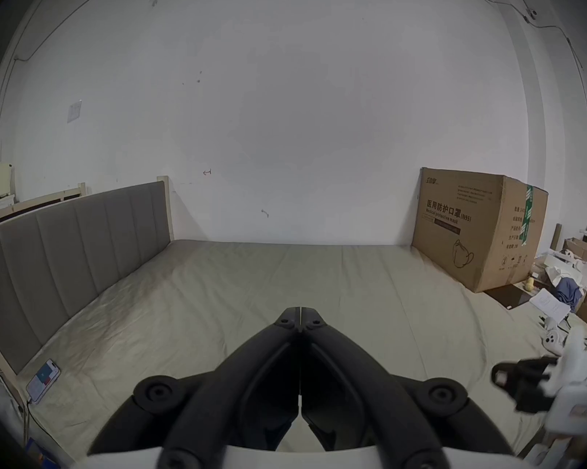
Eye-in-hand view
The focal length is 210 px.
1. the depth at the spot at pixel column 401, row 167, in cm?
107.0 centimetres.
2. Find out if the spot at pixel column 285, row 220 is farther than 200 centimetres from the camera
No.
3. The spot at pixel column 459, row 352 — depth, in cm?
38.1 centimetres.
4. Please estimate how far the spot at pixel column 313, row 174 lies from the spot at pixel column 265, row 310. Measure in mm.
759 millimetres.
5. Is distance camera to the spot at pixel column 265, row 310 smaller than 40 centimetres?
No.
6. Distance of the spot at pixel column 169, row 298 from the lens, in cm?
60.9 centimetres.
